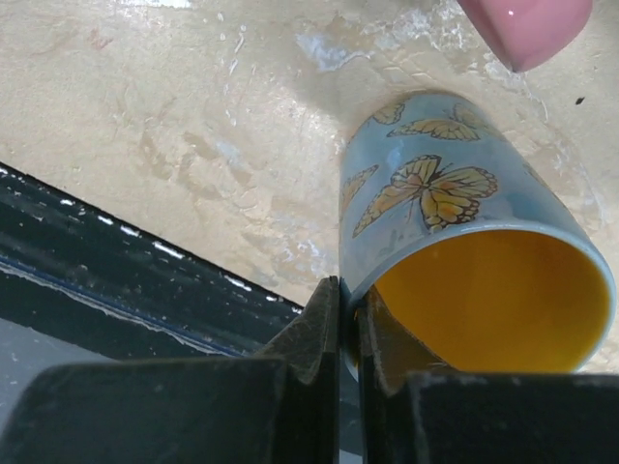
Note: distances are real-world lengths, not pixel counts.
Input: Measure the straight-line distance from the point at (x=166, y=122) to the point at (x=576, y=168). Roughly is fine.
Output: 21 cm
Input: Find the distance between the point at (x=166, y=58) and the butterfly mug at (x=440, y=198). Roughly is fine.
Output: 15 cm
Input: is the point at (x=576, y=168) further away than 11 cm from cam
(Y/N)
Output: Y
